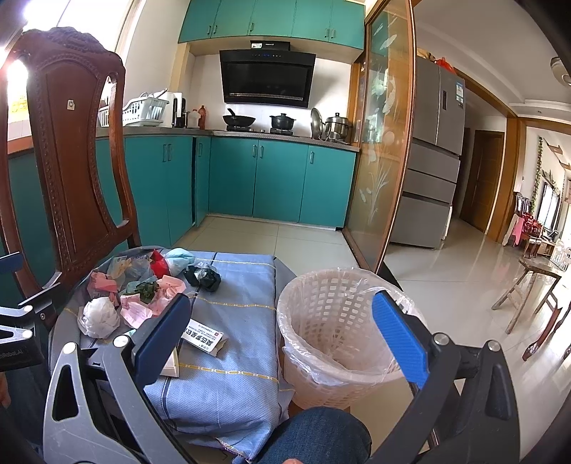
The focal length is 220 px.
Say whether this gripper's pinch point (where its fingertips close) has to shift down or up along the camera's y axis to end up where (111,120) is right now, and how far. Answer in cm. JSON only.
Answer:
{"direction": "up", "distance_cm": 31.9}

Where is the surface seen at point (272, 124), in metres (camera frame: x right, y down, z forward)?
(-0.094, -1.007, 1.889)

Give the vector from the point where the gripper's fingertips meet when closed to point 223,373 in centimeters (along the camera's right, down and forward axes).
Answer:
(-8.5, 16.2, 12.4)

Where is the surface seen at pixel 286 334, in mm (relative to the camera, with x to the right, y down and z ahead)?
(4, 143, 282)

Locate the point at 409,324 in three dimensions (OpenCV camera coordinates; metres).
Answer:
(0.054, 0.040, 0.076)

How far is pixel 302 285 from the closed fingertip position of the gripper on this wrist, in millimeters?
294

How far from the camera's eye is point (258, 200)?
1.906 m

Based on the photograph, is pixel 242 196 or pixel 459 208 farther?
pixel 459 208

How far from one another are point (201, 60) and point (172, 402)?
2830 mm

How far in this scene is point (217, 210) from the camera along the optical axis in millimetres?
1949

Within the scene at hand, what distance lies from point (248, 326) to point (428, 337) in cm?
32.7

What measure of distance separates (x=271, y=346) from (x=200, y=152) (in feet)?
5.036

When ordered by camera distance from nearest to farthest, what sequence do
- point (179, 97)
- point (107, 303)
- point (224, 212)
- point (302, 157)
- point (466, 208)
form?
point (107, 303)
point (179, 97)
point (302, 157)
point (224, 212)
point (466, 208)

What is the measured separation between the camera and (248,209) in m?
1.944

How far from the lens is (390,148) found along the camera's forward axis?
114.1 cm

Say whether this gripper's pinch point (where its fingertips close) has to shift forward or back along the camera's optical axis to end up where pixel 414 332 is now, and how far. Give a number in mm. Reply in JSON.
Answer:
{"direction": "back", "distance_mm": 58}

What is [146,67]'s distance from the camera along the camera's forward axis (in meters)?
1.137

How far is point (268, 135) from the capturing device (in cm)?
169.5

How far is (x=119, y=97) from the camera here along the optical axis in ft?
1.229

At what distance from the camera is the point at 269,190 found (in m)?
1.873

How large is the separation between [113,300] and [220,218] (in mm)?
1669

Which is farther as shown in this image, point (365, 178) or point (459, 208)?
point (459, 208)

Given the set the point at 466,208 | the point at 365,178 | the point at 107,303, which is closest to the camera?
the point at 107,303

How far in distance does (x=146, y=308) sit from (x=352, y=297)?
0.415 meters

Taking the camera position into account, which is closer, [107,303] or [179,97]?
[107,303]

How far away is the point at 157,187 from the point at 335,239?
4.652ft

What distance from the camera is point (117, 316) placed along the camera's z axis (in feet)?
0.911
